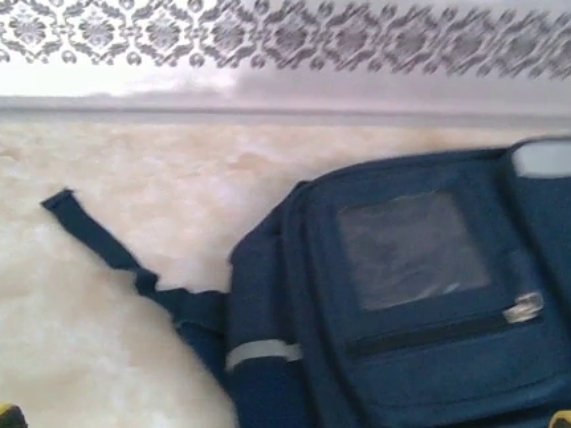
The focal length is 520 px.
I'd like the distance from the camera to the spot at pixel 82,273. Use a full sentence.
The photo places the spot at pixel 82,273 at a depth of 38.8 cm.
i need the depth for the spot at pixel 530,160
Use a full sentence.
Looking through the camera, the spot at pixel 530,160 is about 35.3 cm away.
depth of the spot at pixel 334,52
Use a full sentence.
The camera sees the spot at pixel 334,52 at a depth of 52.4 cm.
